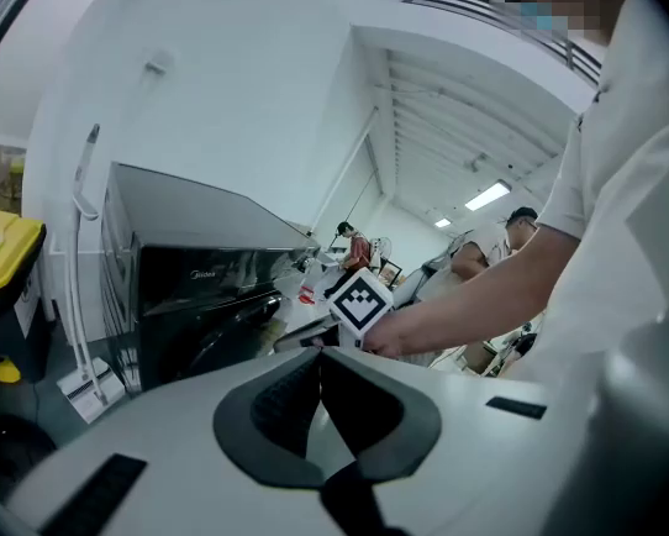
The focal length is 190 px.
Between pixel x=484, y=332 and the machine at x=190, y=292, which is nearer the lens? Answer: pixel x=484, y=332
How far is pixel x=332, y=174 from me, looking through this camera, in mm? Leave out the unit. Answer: 2018
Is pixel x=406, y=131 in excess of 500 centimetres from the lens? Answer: no
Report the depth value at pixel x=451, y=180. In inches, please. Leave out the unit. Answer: 113.0
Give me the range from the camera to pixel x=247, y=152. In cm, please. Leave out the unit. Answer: 92.5
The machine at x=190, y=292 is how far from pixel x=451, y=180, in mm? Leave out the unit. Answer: 3840
